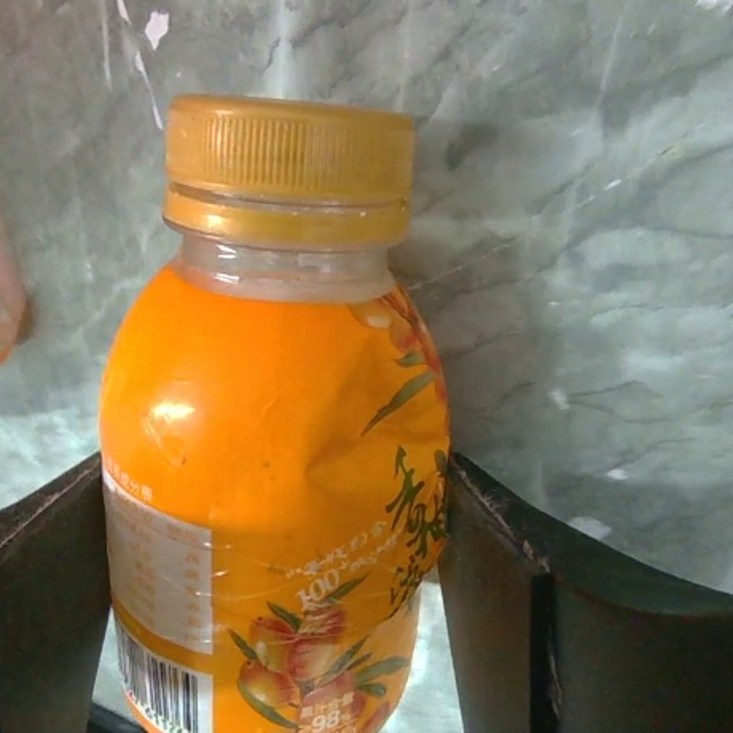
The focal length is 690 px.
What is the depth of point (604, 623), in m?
0.060
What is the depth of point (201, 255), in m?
0.105
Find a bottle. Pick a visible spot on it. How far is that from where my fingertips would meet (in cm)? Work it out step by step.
Where the fingertips would meet: pixel (283, 466), depth ≈ 14.9 cm
Bottle: pixel (276, 399), depth ≈ 10.1 cm
Ahead = object depth − fingertip depth = 10.1 − 14.9 = -4.8 cm
Right of the fingertips ≈ 0.1 cm
Down from the fingertips ≈ -1.6 cm
Distance = √(ahead² + right² + down²) = √((-4.8)² + 0.1² + (-1.6)²) = 5.1 cm
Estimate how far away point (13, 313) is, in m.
0.225
